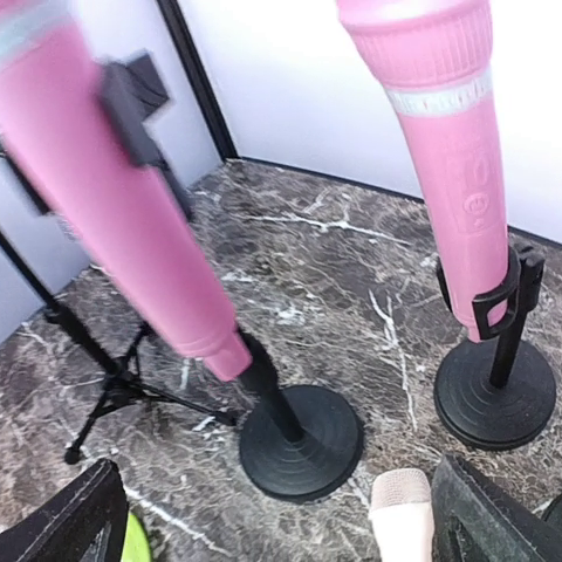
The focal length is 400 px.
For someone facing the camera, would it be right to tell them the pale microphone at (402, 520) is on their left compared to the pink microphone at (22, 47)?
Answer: yes
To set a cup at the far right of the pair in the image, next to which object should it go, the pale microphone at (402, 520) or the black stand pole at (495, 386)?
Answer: the black stand pole
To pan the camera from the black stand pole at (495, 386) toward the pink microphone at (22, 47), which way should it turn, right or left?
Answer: left
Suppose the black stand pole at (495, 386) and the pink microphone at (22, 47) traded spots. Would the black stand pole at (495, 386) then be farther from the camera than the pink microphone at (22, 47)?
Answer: no
